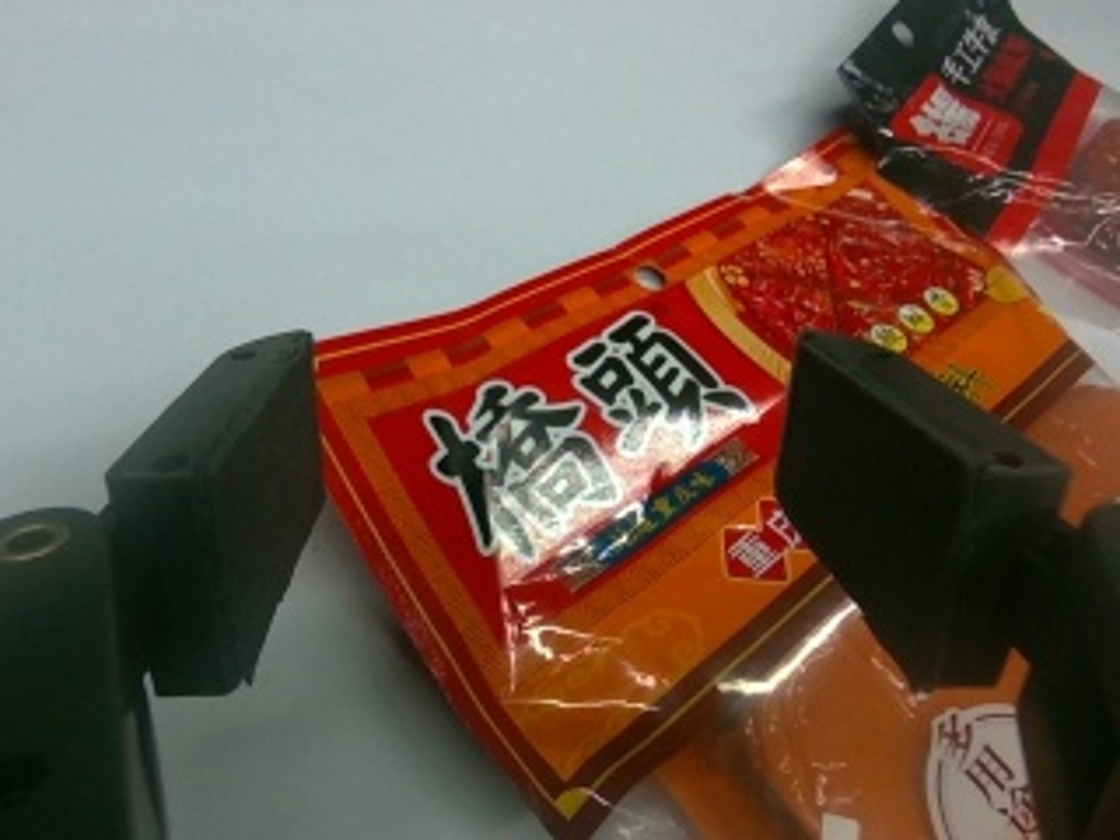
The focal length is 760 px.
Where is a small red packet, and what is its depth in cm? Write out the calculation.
Location: (551, 421)
Edges: (555, 271), (831, 611)
Size in pixels = sqrt((831 - 555)^2 + (611 - 271)^2) = 438 px
True size: about 8.9 cm
Distance = focal length * true size / size in pixels = 760 * 8.9 / 438 = 15.4 cm
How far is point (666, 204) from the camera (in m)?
0.194
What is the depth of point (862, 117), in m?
0.207
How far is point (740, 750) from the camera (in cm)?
11.2
